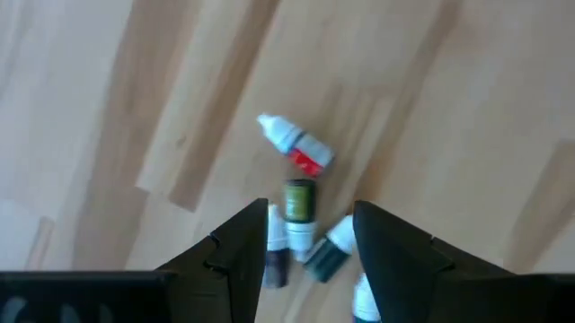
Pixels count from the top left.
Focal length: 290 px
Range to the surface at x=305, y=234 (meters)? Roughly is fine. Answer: 0.17 m
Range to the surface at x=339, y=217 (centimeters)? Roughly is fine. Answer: 18 cm
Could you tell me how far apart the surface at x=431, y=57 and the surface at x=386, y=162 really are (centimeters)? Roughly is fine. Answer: 7 cm
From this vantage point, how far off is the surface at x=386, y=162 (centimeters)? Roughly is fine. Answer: 18 cm
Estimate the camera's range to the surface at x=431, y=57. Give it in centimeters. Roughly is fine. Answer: 17 cm
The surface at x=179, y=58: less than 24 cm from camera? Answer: Yes
